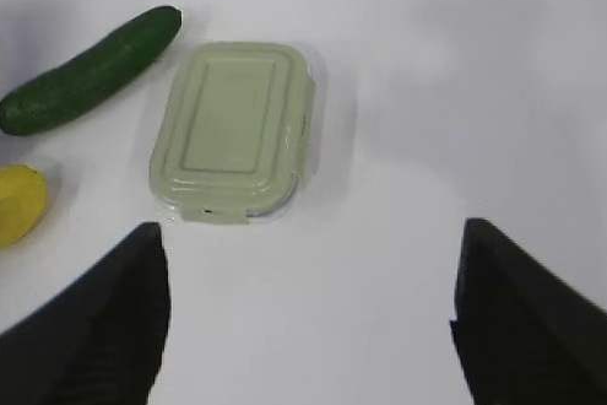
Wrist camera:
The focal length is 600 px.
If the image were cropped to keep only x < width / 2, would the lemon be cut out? no
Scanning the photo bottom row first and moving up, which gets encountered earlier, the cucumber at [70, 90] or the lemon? the lemon
